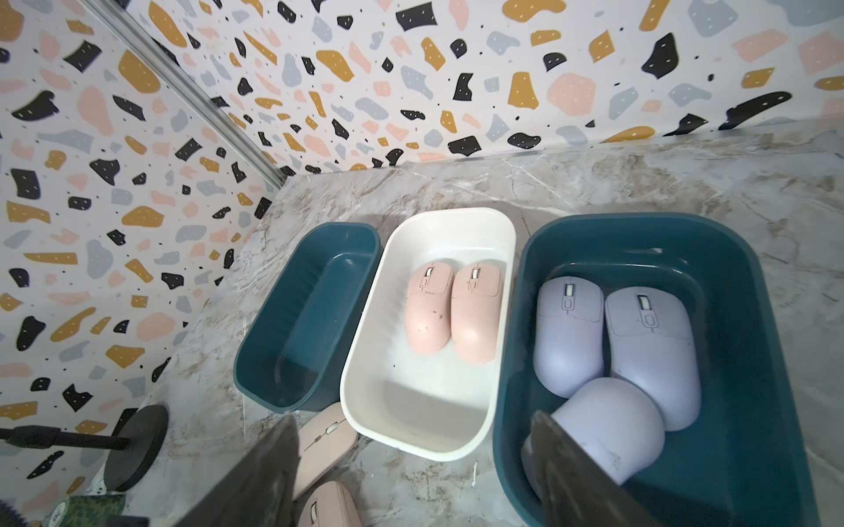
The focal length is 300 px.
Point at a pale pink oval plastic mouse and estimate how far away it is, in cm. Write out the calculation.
Location: (426, 304)
Edge pixels: (405, 306), (450, 308)
Apparent span = √((450 - 405)² + (308 - 306)²) = 45 px
Physical span ≈ 5.4 cm
Distance = focal length · physical span / apparent span = 300 · 5.4 / 45 = 36.0 cm
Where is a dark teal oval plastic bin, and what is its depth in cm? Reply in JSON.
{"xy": [728, 474], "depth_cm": 20.6}
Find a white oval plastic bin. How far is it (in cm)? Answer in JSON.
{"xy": [417, 401], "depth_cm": 32.9}
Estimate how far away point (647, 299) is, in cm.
25.4
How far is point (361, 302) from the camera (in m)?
0.363
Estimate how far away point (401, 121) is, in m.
0.525
